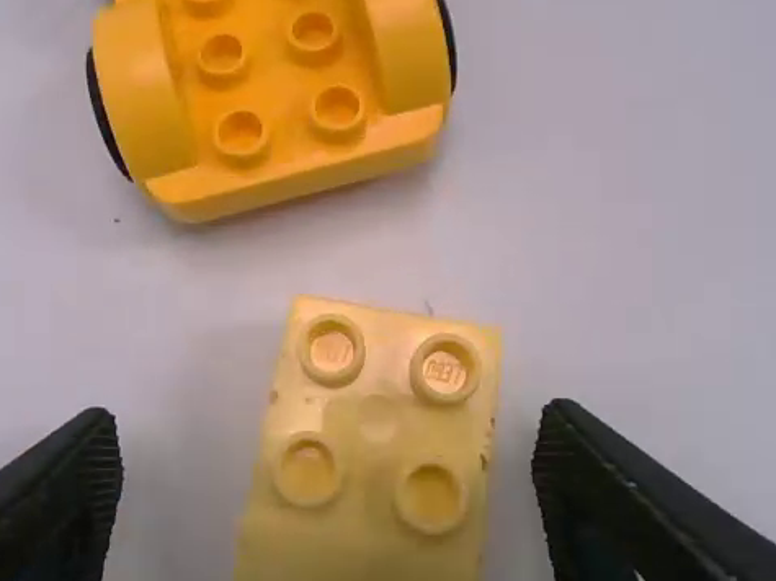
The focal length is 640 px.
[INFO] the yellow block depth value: 9 cm.
